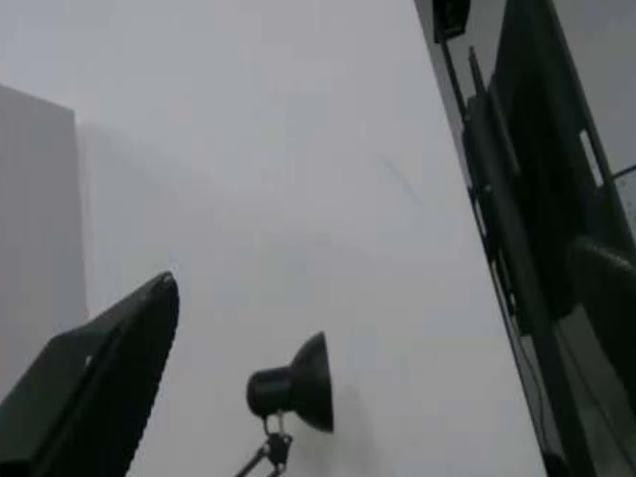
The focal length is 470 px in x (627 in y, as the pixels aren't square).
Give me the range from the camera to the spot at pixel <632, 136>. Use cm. 260.9
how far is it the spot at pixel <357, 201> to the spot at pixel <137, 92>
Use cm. 60.4
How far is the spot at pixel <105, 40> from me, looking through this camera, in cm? 121.6
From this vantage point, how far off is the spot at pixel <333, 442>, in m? 0.903
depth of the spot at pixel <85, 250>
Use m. 1.113
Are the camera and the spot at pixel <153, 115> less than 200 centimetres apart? Yes
